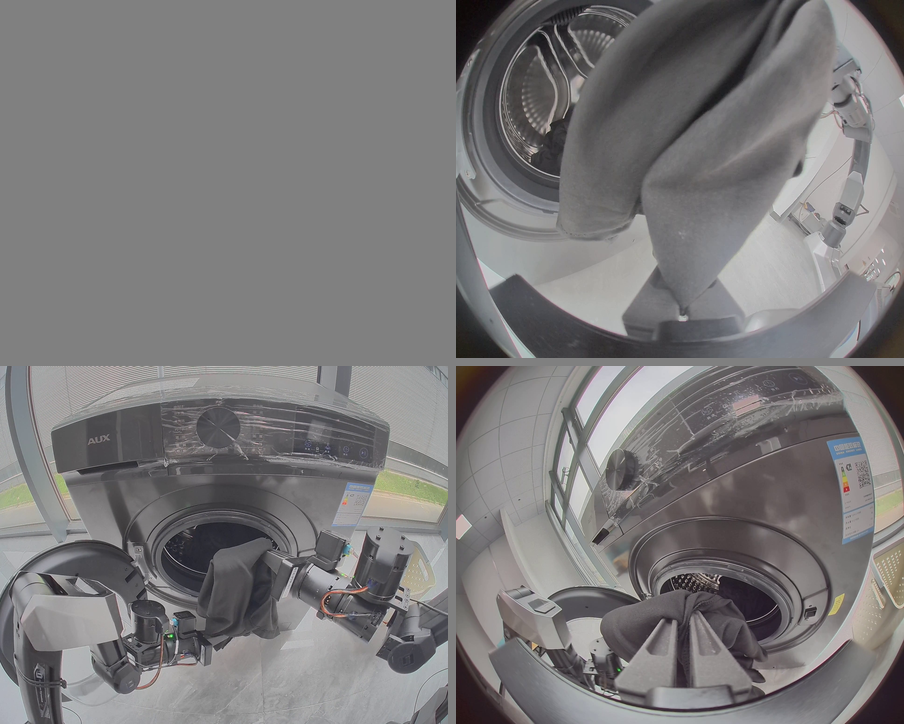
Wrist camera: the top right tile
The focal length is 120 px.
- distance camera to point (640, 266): 38 centimeters
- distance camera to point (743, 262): 60 centimeters
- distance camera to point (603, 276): 29 centimeters
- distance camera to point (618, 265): 35 centimeters
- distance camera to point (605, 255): 32 centimeters
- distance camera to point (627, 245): 40 centimeters
